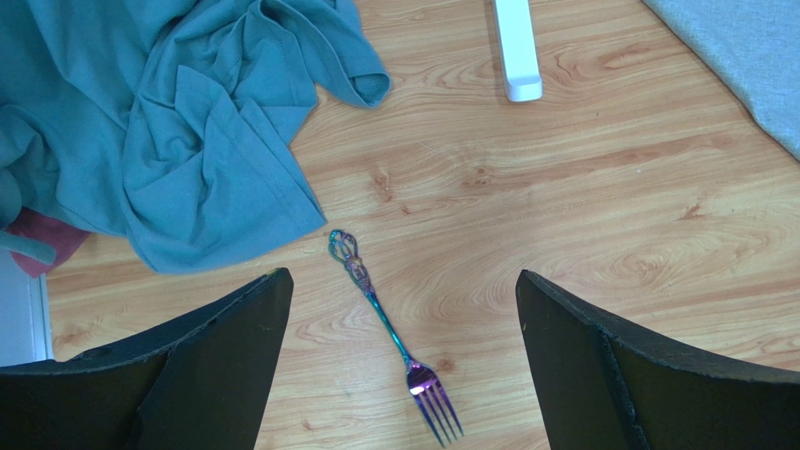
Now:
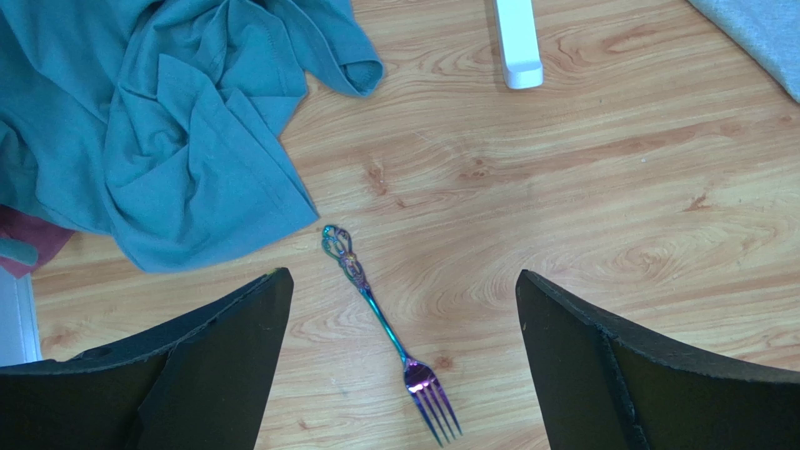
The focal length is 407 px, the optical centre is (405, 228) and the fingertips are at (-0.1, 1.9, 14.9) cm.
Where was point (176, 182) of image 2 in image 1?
[190, 186]
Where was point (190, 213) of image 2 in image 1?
[202, 216]
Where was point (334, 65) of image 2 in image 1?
[343, 77]
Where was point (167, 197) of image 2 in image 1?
[181, 201]
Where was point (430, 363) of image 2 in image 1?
[432, 365]
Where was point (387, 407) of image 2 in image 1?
[390, 408]
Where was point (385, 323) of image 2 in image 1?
[389, 325]
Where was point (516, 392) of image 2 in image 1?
[517, 395]
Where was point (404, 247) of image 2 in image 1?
[408, 252]
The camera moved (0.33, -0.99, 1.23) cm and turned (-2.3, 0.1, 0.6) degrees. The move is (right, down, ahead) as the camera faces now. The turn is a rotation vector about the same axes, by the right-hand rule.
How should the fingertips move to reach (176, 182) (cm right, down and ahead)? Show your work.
In image 1: (190, 186)
Lens distortion: small
With the camera's turn undone = (190, 186) rotated by (2.3, -0.1, -0.6) degrees = (188, 172)
Shift in x = 188 - 176 = 12 px
Pixels from centre = 188 - 405 = -217 px
Depth = (focal length · move right - pixels from centre · move ahead) / shift = (407 · 0.33 - (-217) · 1.23) / 12 = (134.31 - (-266.91)) / 12 = 401.22 / 12 = 33.4 cm
Right of the camera ≈ -19.0 cm
Down from the camera ≈ -3.9 cm
From the fingertips = (right, down, depth) - fingertips = (-19.0, -3.9, 33.4) - (-0.1, 1.9, 14.9) = (-18.9, -5.8, 18.5) cm
Would the fingertips close on that exact spot? no
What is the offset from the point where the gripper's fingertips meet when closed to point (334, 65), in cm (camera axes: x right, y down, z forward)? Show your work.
In image 1: (343, 77)
Lens distortion: small
With the camera's turn undone = (343, 77) rotated by (2.3, -0.1, -0.6) degrees = (340, 59)
Shift in x = 340 - 334 = 6 px, too small to triangulate
Depth ≈ 33.9 cm
Right of the camera ≈ -6.0 cm
Down from the camera ≈ -13.7 cm
From the fingertips = (right, down, depth) - fingertips = (-6.0, -13.7, 33.9) - (-0.1, 1.9, 14.9) = (-5.9, -15.6, 19.0) cm
Would the fingertips close on that exact spot? no
